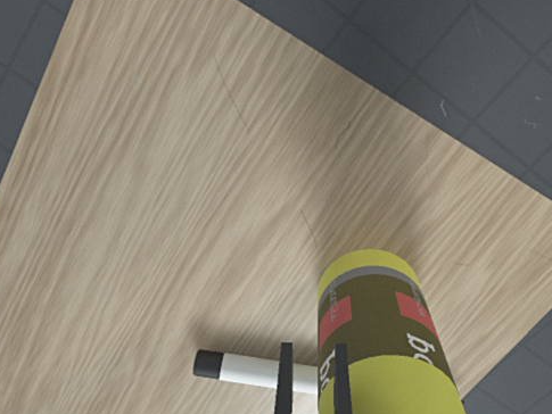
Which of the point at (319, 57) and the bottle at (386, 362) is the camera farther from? The point at (319, 57)
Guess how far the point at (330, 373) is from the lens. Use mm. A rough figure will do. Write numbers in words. One hundred sixty-eight millimetres
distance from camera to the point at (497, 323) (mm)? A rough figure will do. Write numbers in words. Two hundred thirty-seven millimetres
